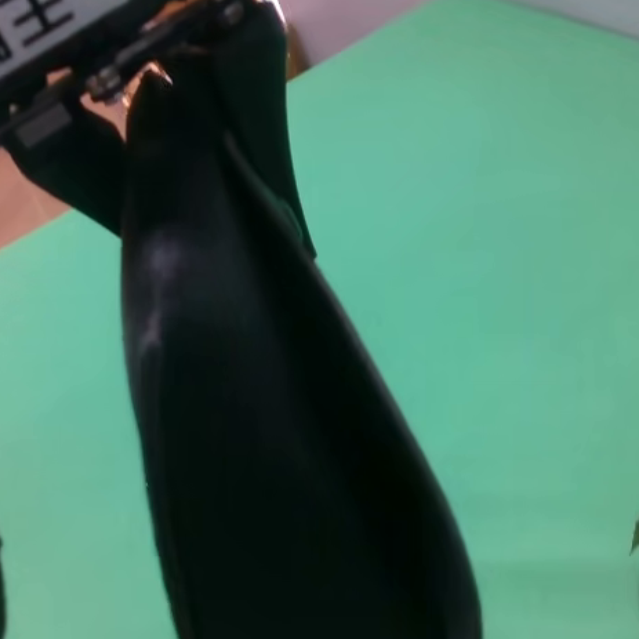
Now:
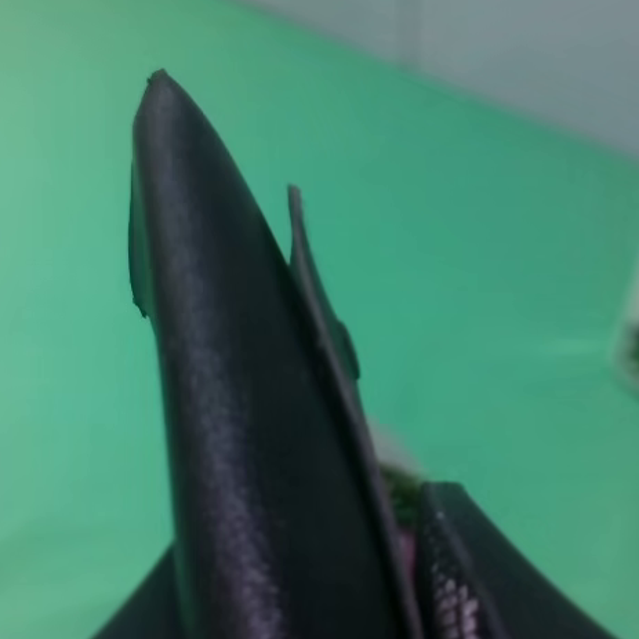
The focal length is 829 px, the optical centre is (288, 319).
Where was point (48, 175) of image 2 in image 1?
[429, 191]
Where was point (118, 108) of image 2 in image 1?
[496, 133]
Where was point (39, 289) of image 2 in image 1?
[417, 286]
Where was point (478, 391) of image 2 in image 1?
out of view
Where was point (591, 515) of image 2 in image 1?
out of view
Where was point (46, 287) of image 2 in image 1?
[423, 285]
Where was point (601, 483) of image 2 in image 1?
out of view
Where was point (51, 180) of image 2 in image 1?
[432, 194]
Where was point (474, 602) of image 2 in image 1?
on the gripper
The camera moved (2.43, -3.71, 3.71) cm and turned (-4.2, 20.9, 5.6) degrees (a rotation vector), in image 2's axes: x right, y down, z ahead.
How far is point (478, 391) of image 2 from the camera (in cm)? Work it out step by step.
In image 1: out of view, so can't triangulate
Estimated depth: about 35.4 cm
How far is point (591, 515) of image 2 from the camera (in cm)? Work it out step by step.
In image 1: out of view, so can't triangulate
Estimated depth: about 31.4 cm
